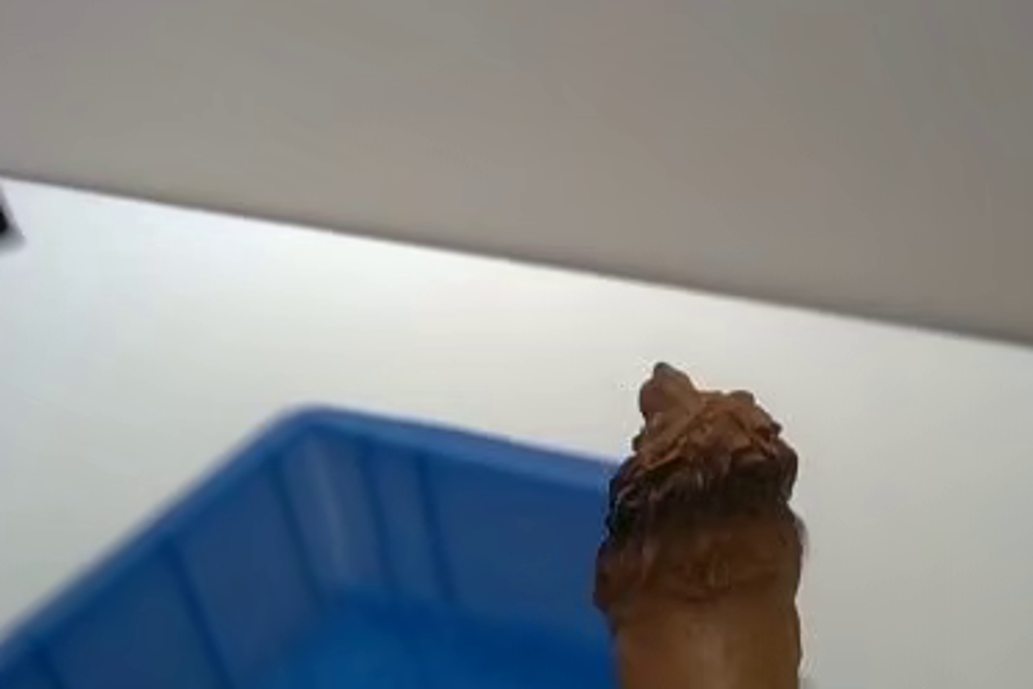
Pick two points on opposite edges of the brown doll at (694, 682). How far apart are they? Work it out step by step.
Actual size ≈ 2.7 cm
Edge pixels: (619, 681), (799, 685)
Size in the image = √((799 - 619)² + (685 - 681)²) = 180 px
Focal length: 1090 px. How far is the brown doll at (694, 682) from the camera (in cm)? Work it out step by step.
Depth = focal length × actual size / size in the image = 1090 × 2.7 / 180 = 16.4 cm
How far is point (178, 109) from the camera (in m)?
0.66
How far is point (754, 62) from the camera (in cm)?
51.2
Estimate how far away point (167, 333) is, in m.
0.55
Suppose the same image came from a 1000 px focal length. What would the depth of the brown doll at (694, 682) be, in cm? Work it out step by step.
Depth = focal length × actual size / size in the image = 1000 × 2.7 / 180 = 15.0 cm
